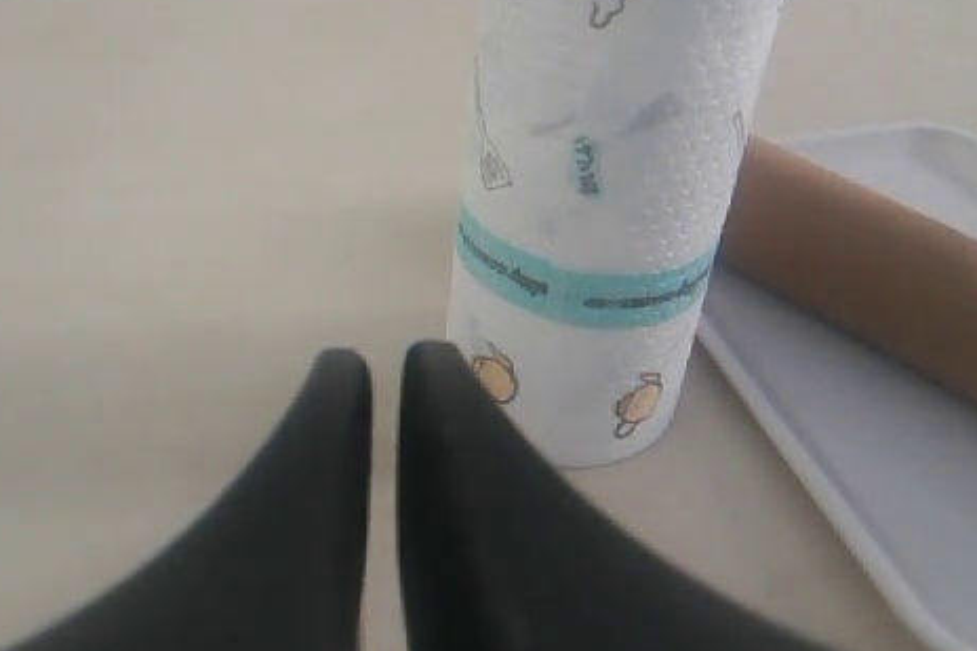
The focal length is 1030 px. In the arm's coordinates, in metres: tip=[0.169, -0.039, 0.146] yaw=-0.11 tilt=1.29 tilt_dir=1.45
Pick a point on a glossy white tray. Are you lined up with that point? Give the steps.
Glossy white tray: pixel (940, 496)
Where the gripper would land if lowered straight down: below the image
Error right in the image ≈ 0.179 m
Error up in the image ≈ 0.130 m
Image right, in the arm's axes = (cos(yaw), sin(yaw)) = (cos(-0.11), sin(-0.11)) = (0.994, -0.110)
Image up, in the arm's axes = (-sin(yaw), cos(yaw)) = (0.110, 0.994)
Move = error right × image right + error up × image up = 0.179 × (0.994, -0.110) + 0.130 × (0.110, 0.994) = (0.192, 0.110) m
Goal = tip + move = (0.169, -0.039) + (0.192, 0.110) = (0.361, 0.071) m
Length of the move = √(0.192² + 0.110²) = 0.221 m
Lined up (within 0.02 m)? 0.221 ≥ 0.02, so no
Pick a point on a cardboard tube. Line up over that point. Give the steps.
Cardboard tube: pixel (940, 300)
Where the gripper would land if lowered straight down: below the image
Error right in the image ≈ 0.188 m
Error up in the image ≈ 0.182 m
Image right, in the arm's axes = (cos(yaw), sin(yaw)) = (cos(-0.11), sin(-0.11)) = (0.994, -0.110)
Image up, in the arm's axes = (-sin(yaw), cos(yaw)) = (0.110, 0.994)
Move = error right × image right + error up × image up = 0.188 × (0.994, -0.110) + 0.182 × (0.110, 0.994) = (0.207, 0.160) m
Goal = tip + move = (0.169, -0.039) + (0.207, 0.160) = (0.376, 0.121) m
Length of the move = √(0.207² + 0.160²) = 0.262 m
Lined up before the move (within 0.02 m)? 0.262 ≥ 0.02, so no
